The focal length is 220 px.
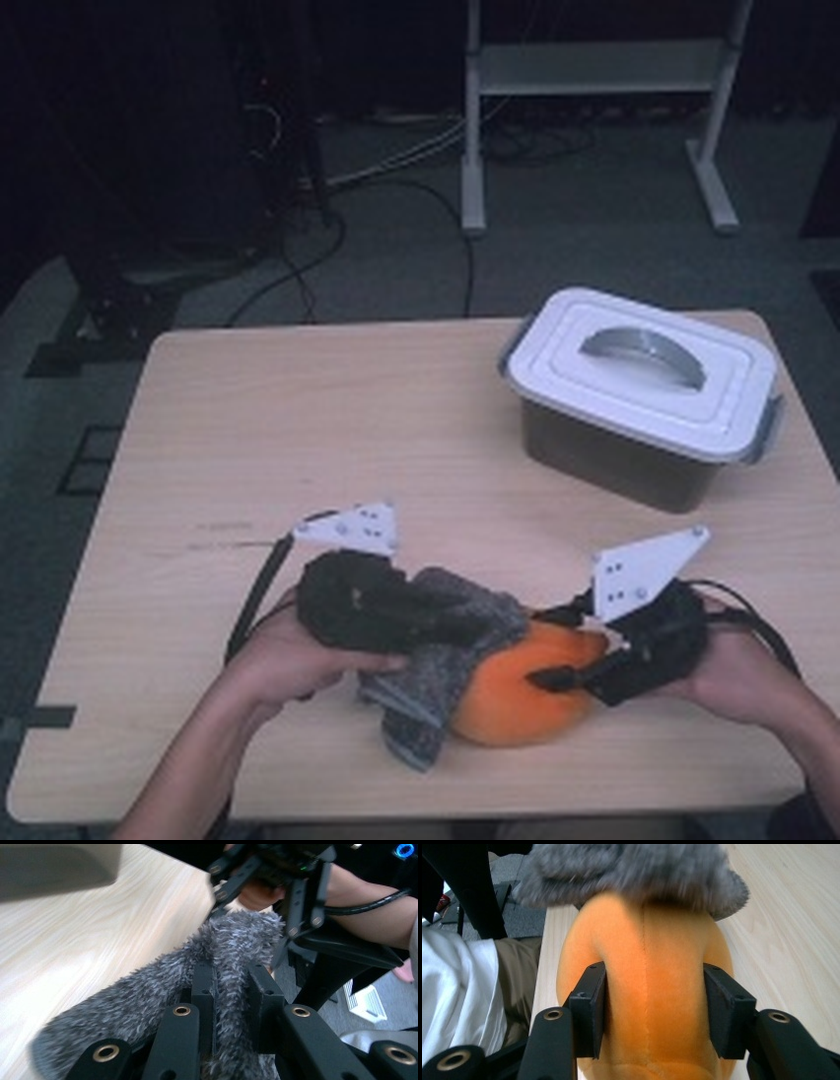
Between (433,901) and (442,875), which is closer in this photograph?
(442,875)

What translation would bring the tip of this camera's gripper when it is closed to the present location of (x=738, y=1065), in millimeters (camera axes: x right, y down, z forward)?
(75, 75, 54)

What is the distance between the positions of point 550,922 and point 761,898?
0.884 feet

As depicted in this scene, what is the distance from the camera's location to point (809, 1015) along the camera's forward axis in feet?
0.622

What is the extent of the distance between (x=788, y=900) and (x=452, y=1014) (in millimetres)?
428

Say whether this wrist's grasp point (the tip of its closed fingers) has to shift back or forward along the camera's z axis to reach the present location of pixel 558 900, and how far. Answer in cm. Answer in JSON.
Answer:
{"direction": "forward", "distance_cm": 1.8}

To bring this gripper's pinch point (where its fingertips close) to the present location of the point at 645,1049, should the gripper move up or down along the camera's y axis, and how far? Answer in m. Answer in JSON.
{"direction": "down", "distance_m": 0.026}

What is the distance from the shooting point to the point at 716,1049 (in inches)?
3.10

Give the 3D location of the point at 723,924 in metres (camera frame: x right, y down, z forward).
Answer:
(0.110, -0.043, 0.251)

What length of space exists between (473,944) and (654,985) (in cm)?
35.3

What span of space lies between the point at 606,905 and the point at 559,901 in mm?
44

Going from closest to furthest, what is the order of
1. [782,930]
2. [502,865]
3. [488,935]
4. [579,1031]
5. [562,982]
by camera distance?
[579,1031] → [562,982] → [782,930] → [488,935] → [502,865]

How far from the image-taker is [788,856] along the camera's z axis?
13.14 inches

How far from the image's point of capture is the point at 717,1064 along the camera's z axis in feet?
0.277

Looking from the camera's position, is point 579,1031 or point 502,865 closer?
point 579,1031

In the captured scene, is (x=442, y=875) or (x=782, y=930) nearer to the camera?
(x=782, y=930)

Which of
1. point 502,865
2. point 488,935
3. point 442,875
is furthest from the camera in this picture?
point 502,865

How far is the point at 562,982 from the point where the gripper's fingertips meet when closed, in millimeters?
46

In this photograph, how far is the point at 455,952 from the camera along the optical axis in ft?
0.930

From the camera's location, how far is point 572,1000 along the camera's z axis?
6.9 centimetres

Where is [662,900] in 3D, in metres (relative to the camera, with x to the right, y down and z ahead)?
(0.014, -0.027, 0.094)

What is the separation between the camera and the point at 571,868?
121 millimetres

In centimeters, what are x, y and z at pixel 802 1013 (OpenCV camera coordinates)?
(15.4, 4.7, 19.1)

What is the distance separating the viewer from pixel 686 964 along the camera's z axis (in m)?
0.087

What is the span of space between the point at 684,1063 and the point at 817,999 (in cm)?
19.4

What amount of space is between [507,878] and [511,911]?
12.73 inches

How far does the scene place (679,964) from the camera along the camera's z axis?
87 millimetres
